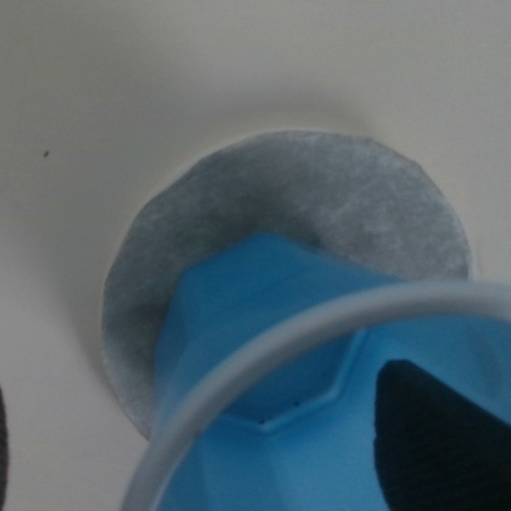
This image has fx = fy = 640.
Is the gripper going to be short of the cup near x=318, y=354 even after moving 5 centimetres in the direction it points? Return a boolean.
false
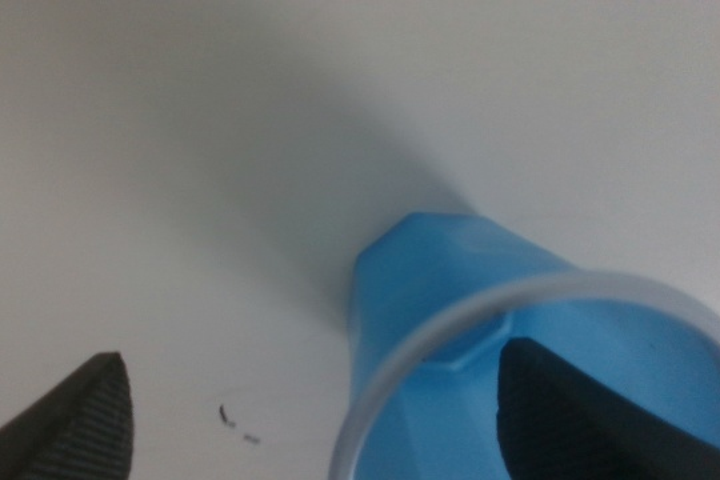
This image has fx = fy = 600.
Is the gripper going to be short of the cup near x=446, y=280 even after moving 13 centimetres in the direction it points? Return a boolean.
false
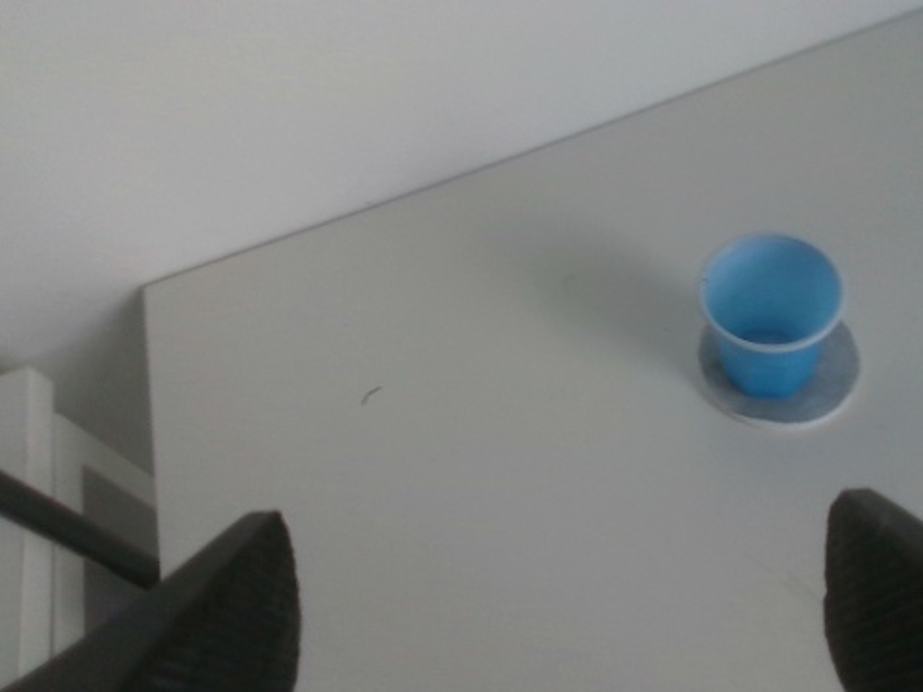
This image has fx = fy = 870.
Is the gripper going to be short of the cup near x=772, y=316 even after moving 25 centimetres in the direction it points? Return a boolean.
true
